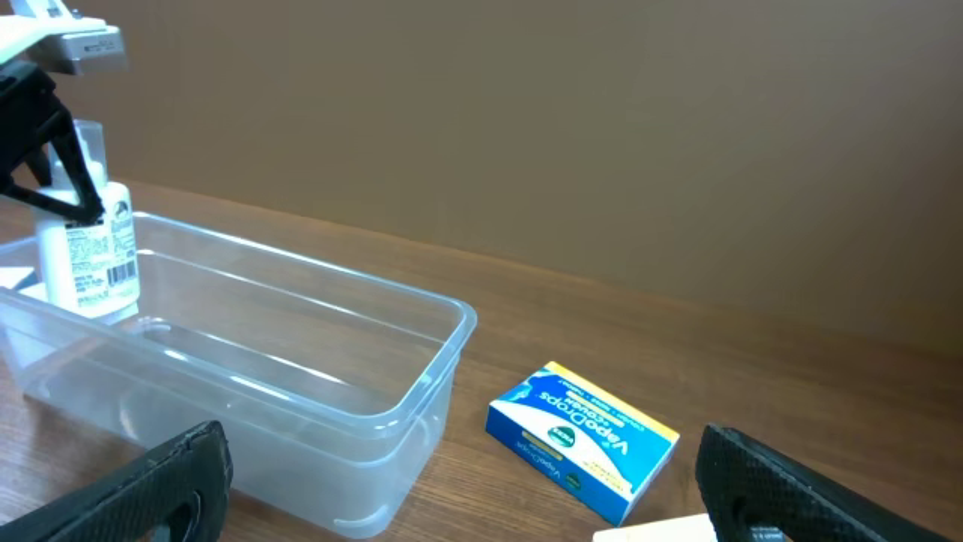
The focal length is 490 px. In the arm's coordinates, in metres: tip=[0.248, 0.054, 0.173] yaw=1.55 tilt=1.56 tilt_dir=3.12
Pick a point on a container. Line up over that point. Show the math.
Container: at (289, 347)
Where the gripper would land: below the image
Offset right in the image ~ -0.133 m
Offset up in the image ~ 0.261 m
Image right, in the arm's axes = (cos(yaw), sin(yaw)) = (cos(1.55), sin(1.55)) = (0.021, 1.000)
Image up, in the arm's axes = (-sin(yaw), cos(yaw)) = (-1.000, 0.021)
Move = offset right * image right + offset up * image up = -0.133 * (0.021, 1.000) + 0.261 * (-1.000, 0.021) = (-0.264, -0.128) m
New position = tip + move = (0.248, 0.054) + (-0.264, -0.128) = (-0.016, -0.074) m
Distance to move = sqrt((-0.264)**2 + (-0.128)**2) = 0.293 m
Lined up before the move (within 0.02 m)? 0.293 >= 0.02, so no
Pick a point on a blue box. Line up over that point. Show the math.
Blue box: at (587, 438)
Where the gripper would land: below the image
Offset right in the image ~ 0.094 m
Offset up in the image ~ 0.179 m
Image right, in the arm's axes = (cos(yaw), sin(yaw)) = (cos(1.55), sin(1.55)) = (0.021, 1.000)
Image up, in the arm's axes = (-sin(yaw), cos(yaw)) = (-1.000, 0.021)
Move = offset right * image right + offset up * image up = 0.094 * (0.021, 1.000) + 0.179 * (-1.000, 0.021) = (-0.177, 0.098) m
New position = tip + move = (0.248, 0.054) + (-0.177, 0.098) = (0.071, 0.152) m
Distance to move = sqrt((-0.177)**2 + 0.098**2) = 0.202 m
Lined up before the move (within 0.02 m)? 0.202 >= 0.02, so no
